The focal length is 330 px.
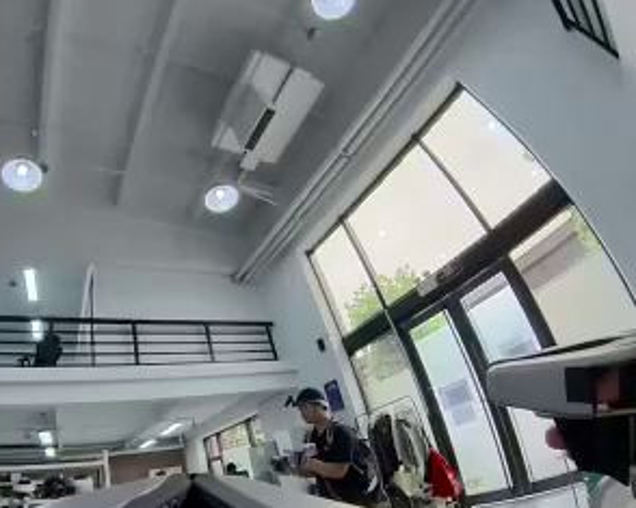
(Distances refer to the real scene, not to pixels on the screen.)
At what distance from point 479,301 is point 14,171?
6.196m

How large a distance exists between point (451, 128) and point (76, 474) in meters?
7.004

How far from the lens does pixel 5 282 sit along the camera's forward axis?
4.477m

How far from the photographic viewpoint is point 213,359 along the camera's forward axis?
203.96 inches

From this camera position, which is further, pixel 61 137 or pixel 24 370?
pixel 61 137

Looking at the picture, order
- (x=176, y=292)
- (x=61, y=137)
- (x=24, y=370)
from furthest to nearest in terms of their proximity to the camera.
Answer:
1. (x=176, y=292)
2. (x=61, y=137)
3. (x=24, y=370)

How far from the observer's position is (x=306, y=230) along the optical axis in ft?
19.900

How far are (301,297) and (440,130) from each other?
3.498 m

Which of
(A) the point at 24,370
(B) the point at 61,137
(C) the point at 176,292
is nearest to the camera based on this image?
(A) the point at 24,370

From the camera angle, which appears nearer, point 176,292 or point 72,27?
point 72,27

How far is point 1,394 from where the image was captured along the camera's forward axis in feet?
8.054

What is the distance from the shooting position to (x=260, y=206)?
6.832 metres

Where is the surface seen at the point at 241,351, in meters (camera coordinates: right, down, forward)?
(-1.346, 1.794, 5.763)

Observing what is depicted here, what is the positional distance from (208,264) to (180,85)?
3361 millimetres

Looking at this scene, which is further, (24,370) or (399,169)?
(399,169)

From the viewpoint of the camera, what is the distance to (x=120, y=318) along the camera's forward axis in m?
4.374

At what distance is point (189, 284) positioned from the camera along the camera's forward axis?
591.6 cm

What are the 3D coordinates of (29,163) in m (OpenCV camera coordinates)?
(-3.442, -1.355, 3.018)

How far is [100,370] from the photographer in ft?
11.614

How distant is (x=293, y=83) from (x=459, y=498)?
5644 mm

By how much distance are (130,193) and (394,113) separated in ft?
15.176

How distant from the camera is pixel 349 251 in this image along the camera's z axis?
5876 mm

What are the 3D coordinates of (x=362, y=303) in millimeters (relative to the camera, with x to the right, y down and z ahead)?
(729, 787, 5494)
